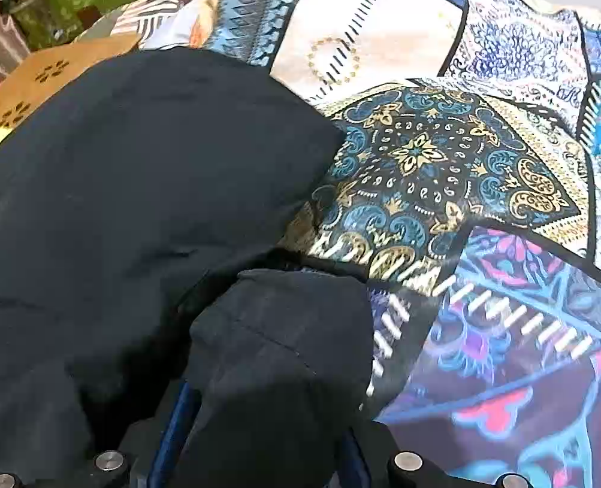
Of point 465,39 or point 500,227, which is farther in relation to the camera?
point 465,39

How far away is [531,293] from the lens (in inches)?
5.85

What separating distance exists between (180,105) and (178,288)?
0.331 feet

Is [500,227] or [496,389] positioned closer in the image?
[496,389]

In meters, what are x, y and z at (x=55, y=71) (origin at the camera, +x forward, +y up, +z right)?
(0.537, 0.356, -0.447)

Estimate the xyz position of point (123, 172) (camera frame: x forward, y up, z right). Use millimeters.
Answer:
(152, 35, -79)

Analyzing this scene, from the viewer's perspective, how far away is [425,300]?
0.533 ft

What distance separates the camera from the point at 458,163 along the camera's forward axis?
0.20 meters

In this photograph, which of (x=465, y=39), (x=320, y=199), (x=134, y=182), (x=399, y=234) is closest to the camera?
(x=134, y=182)

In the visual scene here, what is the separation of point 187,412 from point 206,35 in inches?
15.80

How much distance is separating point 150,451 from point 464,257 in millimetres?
156

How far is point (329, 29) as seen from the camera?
337mm

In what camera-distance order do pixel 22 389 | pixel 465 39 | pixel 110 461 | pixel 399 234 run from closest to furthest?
pixel 110 461
pixel 22 389
pixel 399 234
pixel 465 39

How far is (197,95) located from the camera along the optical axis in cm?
18.1

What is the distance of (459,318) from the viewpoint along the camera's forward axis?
153 millimetres

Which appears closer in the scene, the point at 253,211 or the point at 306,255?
the point at 253,211

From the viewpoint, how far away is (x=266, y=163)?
17.2cm

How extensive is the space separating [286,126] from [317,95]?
0.20 meters

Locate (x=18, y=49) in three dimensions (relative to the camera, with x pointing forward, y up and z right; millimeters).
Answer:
(1013, 856, -1076)

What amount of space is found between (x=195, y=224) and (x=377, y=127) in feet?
0.49

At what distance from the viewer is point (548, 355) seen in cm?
13.0

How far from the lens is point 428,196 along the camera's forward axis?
0.19 meters

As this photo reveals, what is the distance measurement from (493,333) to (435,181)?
3.51 inches
